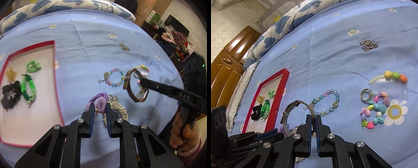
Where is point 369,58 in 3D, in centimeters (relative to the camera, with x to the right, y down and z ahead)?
(13.3, -6.5, 20.1)

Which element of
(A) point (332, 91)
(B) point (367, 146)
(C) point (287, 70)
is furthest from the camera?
(C) point (287, 70)

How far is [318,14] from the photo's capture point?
64.6 centimetres

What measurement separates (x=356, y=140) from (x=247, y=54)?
1.597 m

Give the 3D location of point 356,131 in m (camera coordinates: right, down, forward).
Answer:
(0.068, 0.075, 0.131)

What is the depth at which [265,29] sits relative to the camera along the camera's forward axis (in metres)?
1.464

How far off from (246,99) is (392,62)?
0.773 m

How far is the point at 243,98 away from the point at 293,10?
963 millimetres

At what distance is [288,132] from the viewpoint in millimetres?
132

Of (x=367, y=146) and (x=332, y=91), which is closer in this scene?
(x=367, y=146)

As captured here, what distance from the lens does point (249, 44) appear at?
4.054 feet

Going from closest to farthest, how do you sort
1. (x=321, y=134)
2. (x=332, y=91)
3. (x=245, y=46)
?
(x=321, y=134)
(x=332, y=91)
(x=245, y=46)

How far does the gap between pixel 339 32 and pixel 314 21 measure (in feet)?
1.268

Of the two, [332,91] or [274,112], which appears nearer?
[332,91]

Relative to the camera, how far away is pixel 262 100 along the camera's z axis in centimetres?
37.7

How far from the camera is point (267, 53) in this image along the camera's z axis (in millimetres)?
884

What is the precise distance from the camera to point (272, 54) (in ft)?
2.336

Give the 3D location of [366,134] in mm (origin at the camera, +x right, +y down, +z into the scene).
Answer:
(81, 76, 118)

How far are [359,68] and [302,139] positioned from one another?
0.191 meters

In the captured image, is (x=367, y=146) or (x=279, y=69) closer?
(x=367, y=146)

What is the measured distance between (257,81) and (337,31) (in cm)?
58.4

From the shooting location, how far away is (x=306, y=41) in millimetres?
454

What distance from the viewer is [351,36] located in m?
0.287
